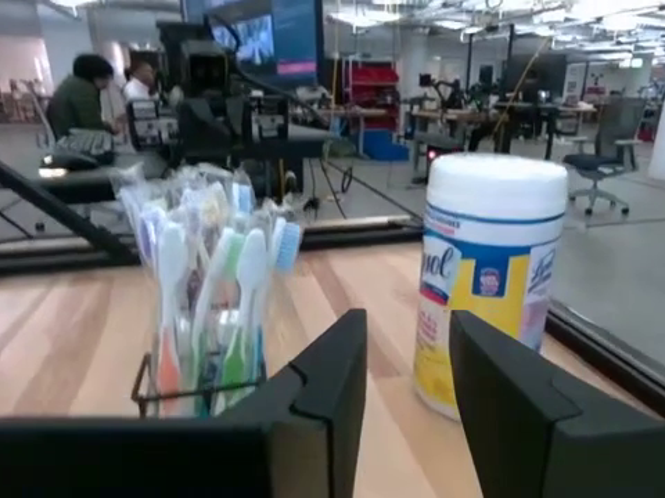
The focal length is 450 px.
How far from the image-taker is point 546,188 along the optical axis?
1.002 ft

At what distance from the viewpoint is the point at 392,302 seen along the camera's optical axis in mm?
592

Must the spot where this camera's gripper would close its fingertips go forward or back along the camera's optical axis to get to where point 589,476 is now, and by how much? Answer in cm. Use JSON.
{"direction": "back", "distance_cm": 6.0}

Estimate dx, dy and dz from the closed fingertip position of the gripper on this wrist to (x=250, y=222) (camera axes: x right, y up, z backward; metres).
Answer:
(-0.065, 0.034, -0.156)

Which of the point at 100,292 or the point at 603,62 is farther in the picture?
the point at 603,62

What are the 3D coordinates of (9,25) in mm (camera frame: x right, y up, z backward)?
(-3035, 2109, -4451)

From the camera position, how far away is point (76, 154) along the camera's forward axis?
3.653 feet

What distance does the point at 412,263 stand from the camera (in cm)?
72.4

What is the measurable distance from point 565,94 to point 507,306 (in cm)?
559.5

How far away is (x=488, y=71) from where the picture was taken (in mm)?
5044

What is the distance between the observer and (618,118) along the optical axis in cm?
409.8

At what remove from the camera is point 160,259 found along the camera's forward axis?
0.764 feet

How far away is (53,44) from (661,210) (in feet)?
20.809

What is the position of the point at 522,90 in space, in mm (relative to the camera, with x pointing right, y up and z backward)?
(2081, 1729, -4753)

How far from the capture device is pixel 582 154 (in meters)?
4.356

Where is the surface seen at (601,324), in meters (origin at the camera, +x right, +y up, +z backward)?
(1.458, -0.408, -2.319)

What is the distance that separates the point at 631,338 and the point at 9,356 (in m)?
2.549

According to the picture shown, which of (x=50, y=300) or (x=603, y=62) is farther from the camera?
(x=603, y=62)

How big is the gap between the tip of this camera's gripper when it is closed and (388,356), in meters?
0.378

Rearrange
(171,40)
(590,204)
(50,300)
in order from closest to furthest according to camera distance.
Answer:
(171,40), (50,300), (590,204)

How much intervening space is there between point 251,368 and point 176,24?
0.446 metres

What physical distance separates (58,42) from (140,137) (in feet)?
17.119

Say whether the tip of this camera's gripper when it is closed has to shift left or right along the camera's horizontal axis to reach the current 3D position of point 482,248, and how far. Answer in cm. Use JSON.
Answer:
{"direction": "right", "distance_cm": 9.0}

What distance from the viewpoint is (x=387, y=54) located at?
5495 mm

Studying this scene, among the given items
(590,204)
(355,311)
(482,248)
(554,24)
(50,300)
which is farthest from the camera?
(554,24)

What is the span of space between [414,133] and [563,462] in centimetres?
566.1

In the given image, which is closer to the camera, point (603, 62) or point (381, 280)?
point (381, 280)
